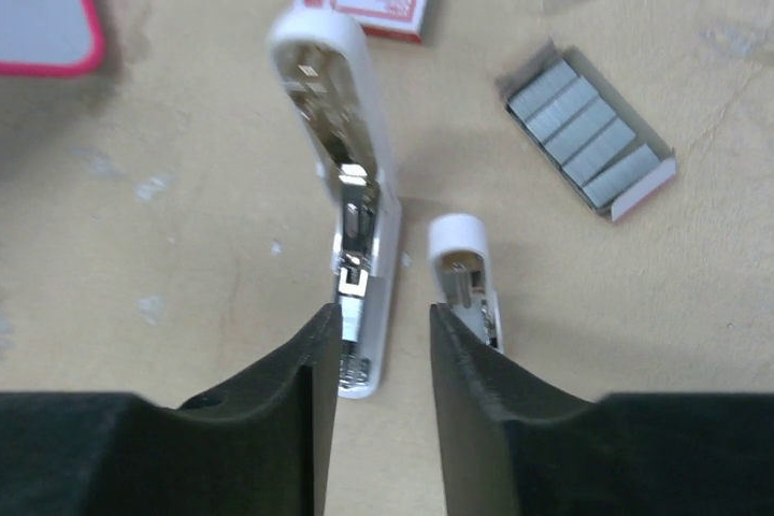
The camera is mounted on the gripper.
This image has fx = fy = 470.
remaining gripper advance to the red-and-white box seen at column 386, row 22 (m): 0.155
